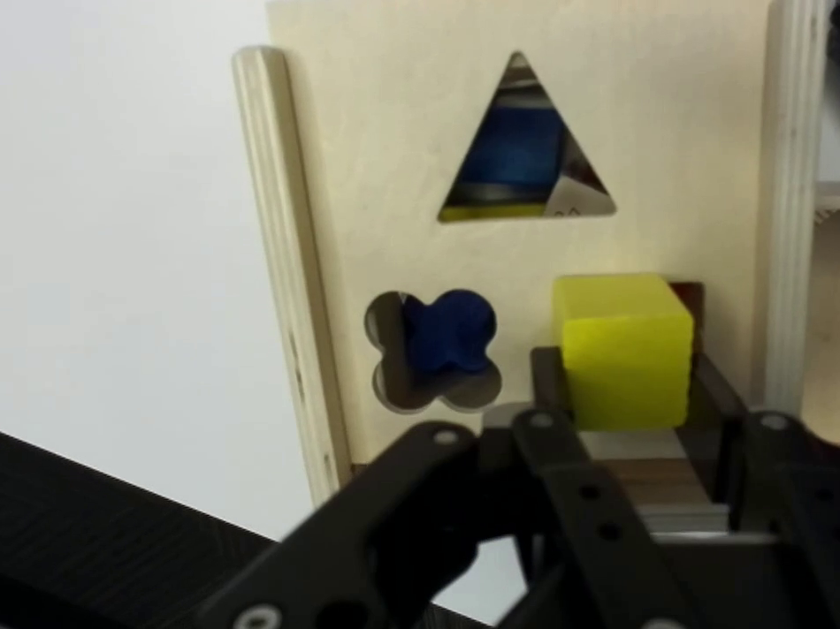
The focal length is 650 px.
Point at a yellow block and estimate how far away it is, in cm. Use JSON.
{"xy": [627, 357], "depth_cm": 15.9}
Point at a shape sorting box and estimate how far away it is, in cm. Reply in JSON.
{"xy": [680, 132], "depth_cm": 16.5}
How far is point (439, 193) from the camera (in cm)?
17.5
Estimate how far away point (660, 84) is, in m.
0.162
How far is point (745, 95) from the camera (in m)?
0.160
